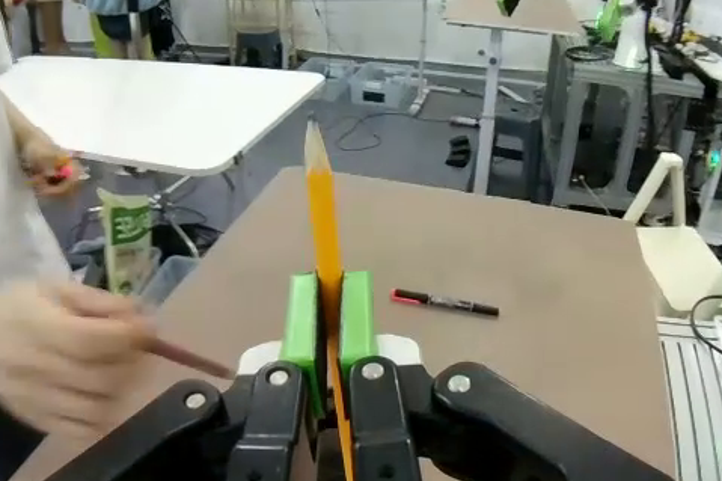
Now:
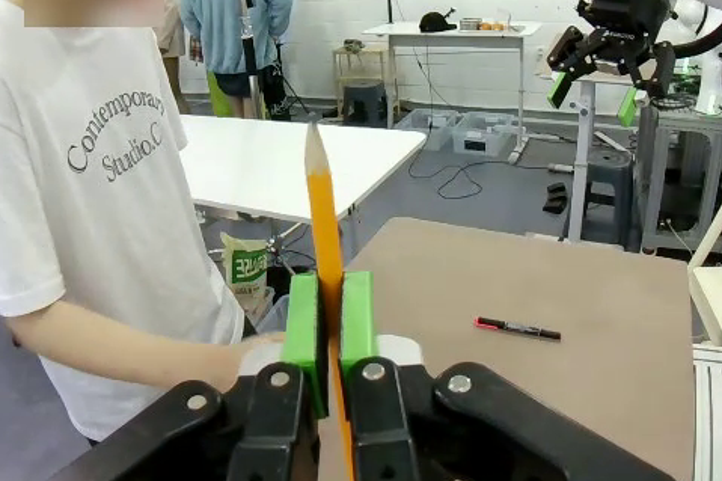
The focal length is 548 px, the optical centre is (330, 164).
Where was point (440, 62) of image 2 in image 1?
[339, 9]
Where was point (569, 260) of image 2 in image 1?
[498, 218]
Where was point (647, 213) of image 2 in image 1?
[559, 168]
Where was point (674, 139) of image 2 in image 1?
[588, 93]
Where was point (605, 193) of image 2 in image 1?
[512, 148]
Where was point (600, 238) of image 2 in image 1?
[507, 194]
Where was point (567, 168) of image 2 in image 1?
[470, 121]
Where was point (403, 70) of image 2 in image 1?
[300, 17]
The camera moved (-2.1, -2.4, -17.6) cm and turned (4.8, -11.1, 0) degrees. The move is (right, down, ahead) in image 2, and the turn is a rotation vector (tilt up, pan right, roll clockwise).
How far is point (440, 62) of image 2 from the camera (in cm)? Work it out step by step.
Same point in image 1: (339, 9)
Lens distortion: small
With the camera's turn undone = (339, 9) rotated by (-4.8, 11.1, 0) degrees = (446, 55)
Disparity in y = 55 - 62 = -7 px, too small to triangulate
Estimated depth: about 435.1 cm
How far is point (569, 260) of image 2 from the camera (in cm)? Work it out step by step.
Same point in image 1: (498, 218)
Lens distortion: too large to triangulate
Estimated depth: about 91.0 cm
